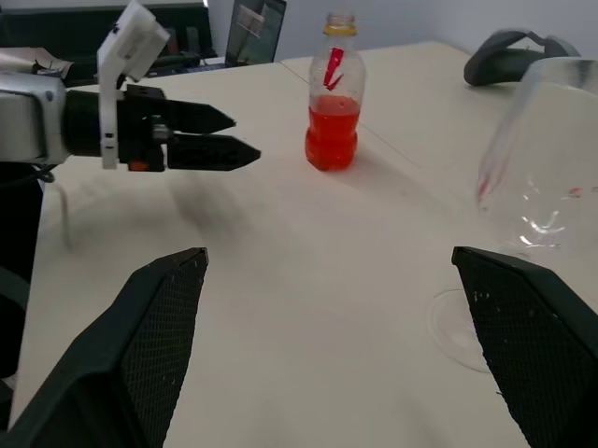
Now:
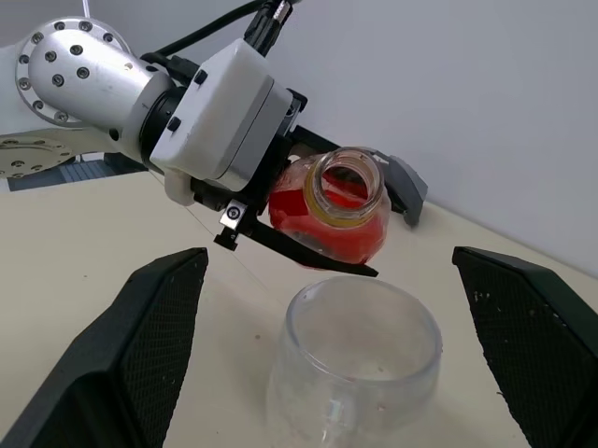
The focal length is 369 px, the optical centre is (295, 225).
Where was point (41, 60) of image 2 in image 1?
out of view
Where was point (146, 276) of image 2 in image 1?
on the gripper
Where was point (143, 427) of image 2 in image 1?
on the gripper
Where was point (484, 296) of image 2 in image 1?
on the gripper
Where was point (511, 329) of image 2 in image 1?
on the gripper
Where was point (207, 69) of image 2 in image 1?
moved
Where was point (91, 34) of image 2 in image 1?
out of view
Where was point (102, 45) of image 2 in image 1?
out of view
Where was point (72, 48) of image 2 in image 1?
out of view
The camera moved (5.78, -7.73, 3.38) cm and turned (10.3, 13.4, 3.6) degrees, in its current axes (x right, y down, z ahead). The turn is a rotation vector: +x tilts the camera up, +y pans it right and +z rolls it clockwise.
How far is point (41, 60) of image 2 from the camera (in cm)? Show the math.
Same point in image 1: out of view, so can't triangulate
Depth ≈ 16.5 cm
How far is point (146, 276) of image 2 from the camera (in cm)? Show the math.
Same point in image 1: it moves with the camera, so can't triangulate
Depth ≈ 7.5 cm
